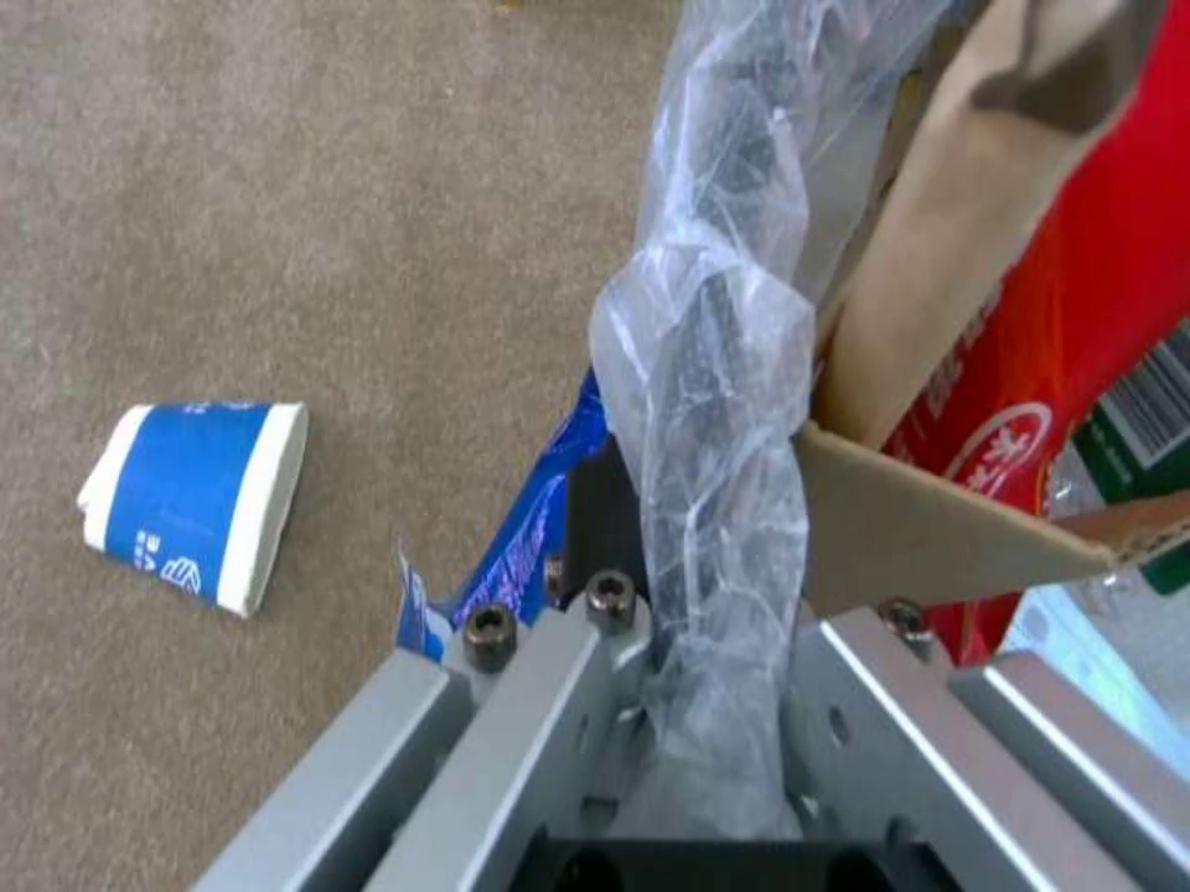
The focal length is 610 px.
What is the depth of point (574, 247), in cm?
50.9
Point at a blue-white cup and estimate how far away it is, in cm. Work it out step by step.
Position in the image: (187, 493)
Edge pixels: (100, 458), (287, 514)
Apparent size = √((287 − 100)² + (514 − 458)²) = 195 px
Real size ≈ 11.9 cm
Depth = focal length × real size / apparent size = 610 × 11.9 / 195 = 37.2 cm
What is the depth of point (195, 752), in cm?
36.0
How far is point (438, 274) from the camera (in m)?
0.482
